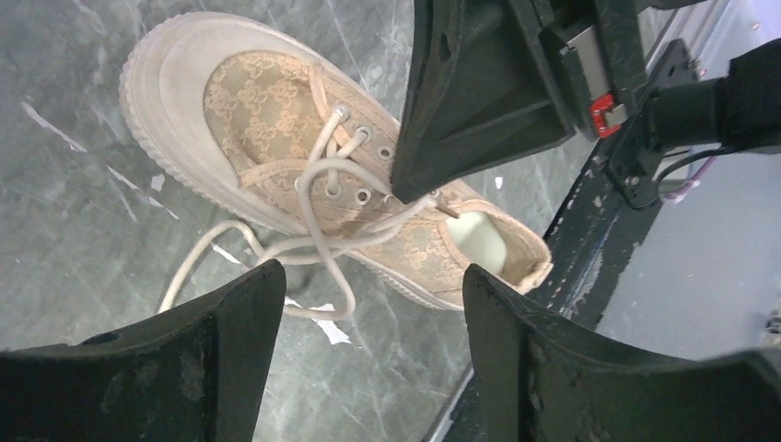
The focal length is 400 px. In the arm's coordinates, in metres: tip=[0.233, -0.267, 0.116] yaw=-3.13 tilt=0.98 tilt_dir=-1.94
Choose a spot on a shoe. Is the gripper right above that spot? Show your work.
Shoe: at (242, 105)
Going straight down, the gripper lands at: (322, 257)
Gap right in the image: about -0.037 m
Gap up in the image: about 0.073 m
Image right, in the arm's axes = (cos(yaw), sin(yaw)) = (cos(-3.13), sin(-3.13)) = (-1.000, -0.012)
Image up, in the arm's axes = (-sin(yaw), cos(yaw)) = (0.012, -1.000)
Move = gap right * image right + gap up * image up = -0.037 * (-1.000, -0.012) + 0.073 * (0.012, -1.000) = (0.038, -0.073) m
Target = tip + move = (0.233, -0.267) + (0.038, -0.073) = (0.271, -0.340) m
Distance to move = sqrt(0.038^2 + (-0.073)^2) = 0.082 m
Lined up (within 0.02 m)? 0.082 >= 0.02, so no
